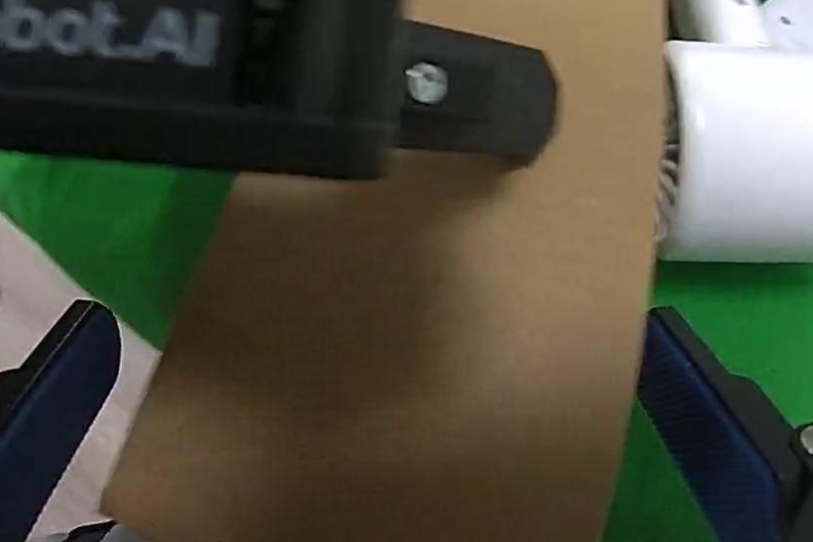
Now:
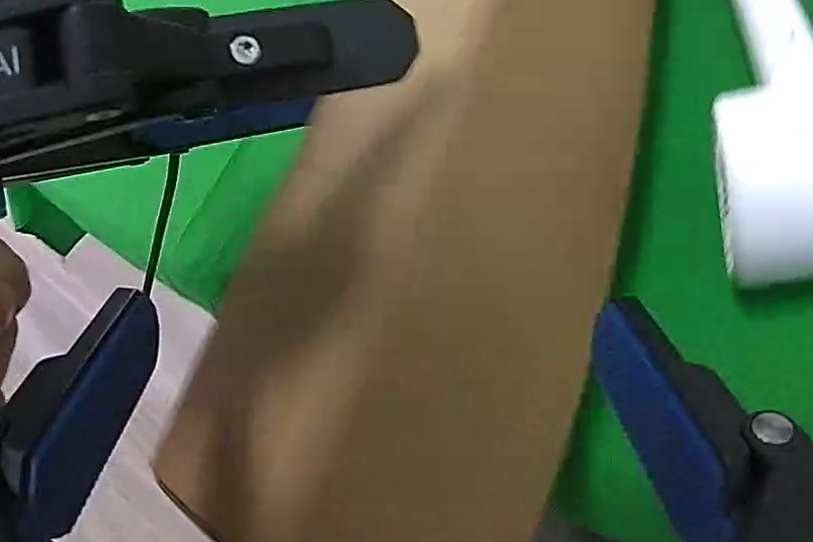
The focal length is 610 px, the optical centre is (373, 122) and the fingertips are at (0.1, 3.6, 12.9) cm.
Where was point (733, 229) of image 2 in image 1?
[683, 191]
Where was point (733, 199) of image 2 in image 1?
[691, 158]
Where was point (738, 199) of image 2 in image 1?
[698, 159]
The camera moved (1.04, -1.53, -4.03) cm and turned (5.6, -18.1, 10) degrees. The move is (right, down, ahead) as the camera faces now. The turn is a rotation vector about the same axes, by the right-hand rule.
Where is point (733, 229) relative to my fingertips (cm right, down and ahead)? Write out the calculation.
Match in image 1: (683, 191)
Lens distortion: large, but it has little effect on this depth
With the camera's turn undone = (683, 191) rotated by (-5.6, 18.1, -10) degrees = (1007, 188)
Parallax in x = 1007 - 733 = 274 px
Pixels from centre = 1007 - 373 = 634 px
Depth = (focal length * move right - pixels from centre * move ahead) / parallax = (610 * 1.04 - 634 * (-4.03)) / 274 = (634.4 - (-2555.02)) / 274 = 3189.42 / 274 = 11.6 cm
Right of the camera ≈ 7.9 cm
Down from the camera ≈ 2.4 cm
From the fingertips = (right, down, depth) - fingertips = (7.9, 2.4, 11.6) - (0.1, 3.6, 12.9) = (7.8, -1.2, -1.3) cm
Would closing now pinch that exact spot? no
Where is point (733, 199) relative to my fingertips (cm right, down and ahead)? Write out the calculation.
Match in image 1: (691, 158)
Lens distortion: large, but it has little effect on this depth
With the camera's turn undone = (691, 158) rotated by (-5.6, 18.1, -10) degrees = (1008, 145)
Parallax in x = 1008 - 733 = 275 px
Pixels from centre = 1008 - 373 = 635 px
Depth = (focal length * move right - pixels from centre * move ahead) / parallax = (610 * 1.04 - 635 * (-4.03)) / 275 = (634.4 - (-2559.05)) / 275 = 3193.45 / 275 = 11.6 cm
Right of the camera ≈ 7.9 cm
Down from the camera ≈ 1.7 cm
From the fingertips = (right, down, depth) - fingertips = (7.9, 1.7, 11.6) - (0.1, 3.6, 12.9) = (7.8, -1.9, -1.3) cm
Would closing now pinch that exact spot? no
